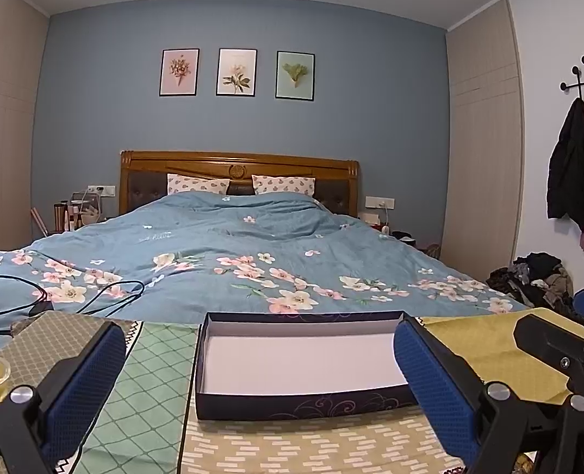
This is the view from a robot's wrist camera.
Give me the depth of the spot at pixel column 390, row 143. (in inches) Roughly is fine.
I'd estimate 103 inches.
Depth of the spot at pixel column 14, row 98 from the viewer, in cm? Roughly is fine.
Depth: 183 centimetres.
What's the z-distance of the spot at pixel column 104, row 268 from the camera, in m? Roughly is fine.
That's 0.98 metres.
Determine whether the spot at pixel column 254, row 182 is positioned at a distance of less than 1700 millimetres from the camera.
nope
